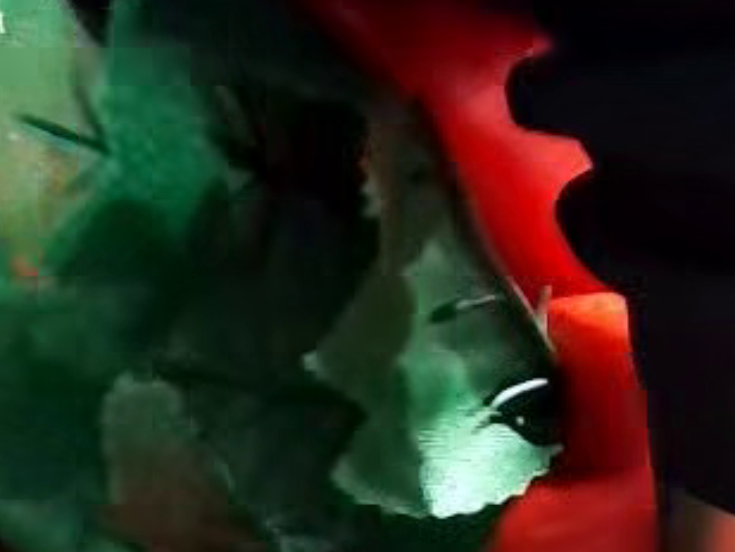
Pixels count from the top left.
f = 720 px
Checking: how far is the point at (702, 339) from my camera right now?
approximately 59 mm

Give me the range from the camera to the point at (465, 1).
approximately 77 mm

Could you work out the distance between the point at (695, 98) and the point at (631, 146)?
approximately 6 mm

